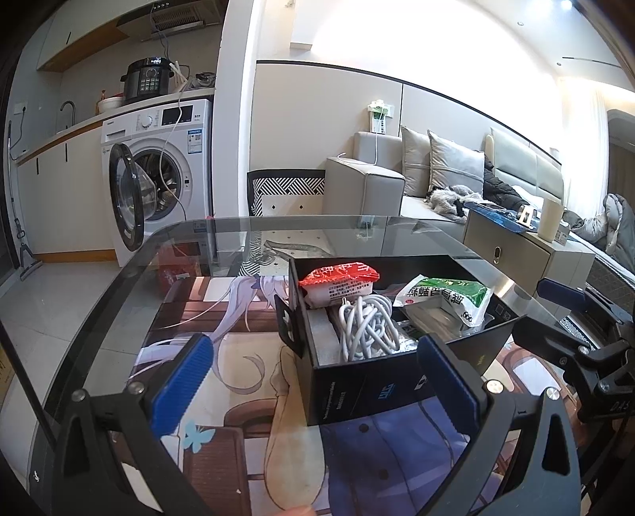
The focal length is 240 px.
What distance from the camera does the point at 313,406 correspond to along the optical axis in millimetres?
133

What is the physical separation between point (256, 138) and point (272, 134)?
10.7 cm

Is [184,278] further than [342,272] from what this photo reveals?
Yes

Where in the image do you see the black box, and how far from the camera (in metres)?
(381, 373), 0.128 metres

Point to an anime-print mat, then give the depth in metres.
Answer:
(238, 381), 0.179 metres

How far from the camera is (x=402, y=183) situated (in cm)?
93.1

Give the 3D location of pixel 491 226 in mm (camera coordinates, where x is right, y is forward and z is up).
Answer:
(639, 712, 135)

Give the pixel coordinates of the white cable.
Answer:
[367,328]

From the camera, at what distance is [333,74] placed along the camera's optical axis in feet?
4.218

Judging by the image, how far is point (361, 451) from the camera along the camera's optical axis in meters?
0.131

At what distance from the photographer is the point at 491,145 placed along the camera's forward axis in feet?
4.997

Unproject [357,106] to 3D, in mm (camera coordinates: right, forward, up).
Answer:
(286, 1415, 1084)

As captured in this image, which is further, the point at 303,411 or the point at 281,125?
the point at 281,125

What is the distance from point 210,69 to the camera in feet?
2.941

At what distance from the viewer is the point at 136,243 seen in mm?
789

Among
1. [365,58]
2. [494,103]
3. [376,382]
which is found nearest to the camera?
[376,382]

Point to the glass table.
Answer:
(119, 302)

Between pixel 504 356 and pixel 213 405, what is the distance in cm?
29.8

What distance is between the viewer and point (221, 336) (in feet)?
0.727

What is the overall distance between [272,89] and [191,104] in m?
0.699

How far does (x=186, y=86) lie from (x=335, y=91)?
0.970 metres
